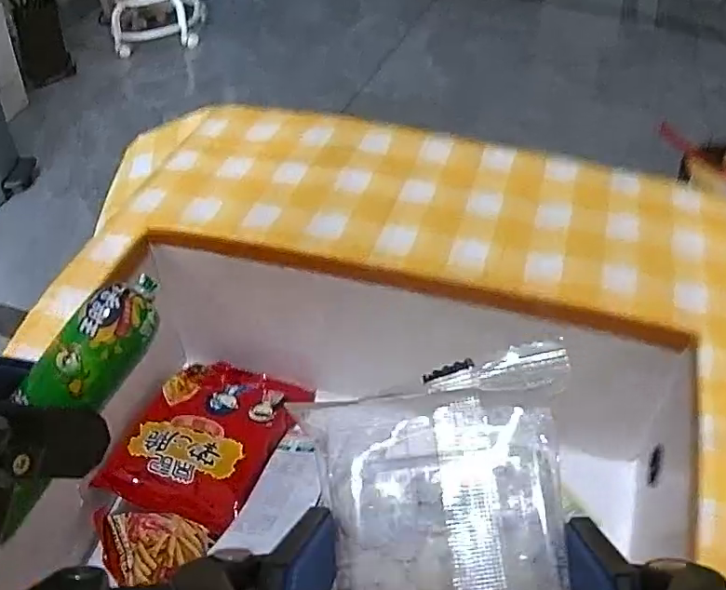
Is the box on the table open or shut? Open
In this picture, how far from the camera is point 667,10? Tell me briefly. Maybe 199.9 cm.
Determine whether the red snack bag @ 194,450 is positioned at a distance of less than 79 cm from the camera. yes
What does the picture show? A gripper holds a clear plastic package over an open box with snack packs inside, on a table with a checked cloth.
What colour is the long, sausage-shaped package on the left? Green
